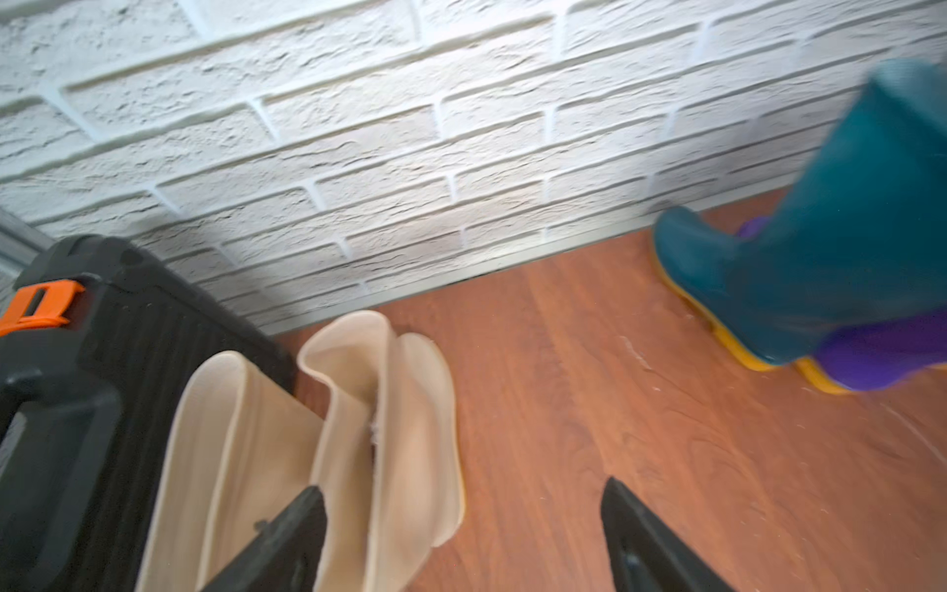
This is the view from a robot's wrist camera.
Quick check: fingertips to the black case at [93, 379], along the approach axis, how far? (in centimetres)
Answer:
Still 13 centimetres.
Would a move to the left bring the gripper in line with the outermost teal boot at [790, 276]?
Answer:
no
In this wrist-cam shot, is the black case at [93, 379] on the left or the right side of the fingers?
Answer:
left
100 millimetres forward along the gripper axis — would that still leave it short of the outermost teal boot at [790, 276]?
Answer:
yes
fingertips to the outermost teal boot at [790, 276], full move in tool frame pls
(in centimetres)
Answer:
Shift 33 centimetres to the right, 4 centimetres down and 25 centimetres forward.
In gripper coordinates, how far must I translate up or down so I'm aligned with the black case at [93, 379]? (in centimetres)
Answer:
The TCP, moving up or down in the gripper's own frame to center on the black case at [93, 379], needs to go 7 centimetres down.
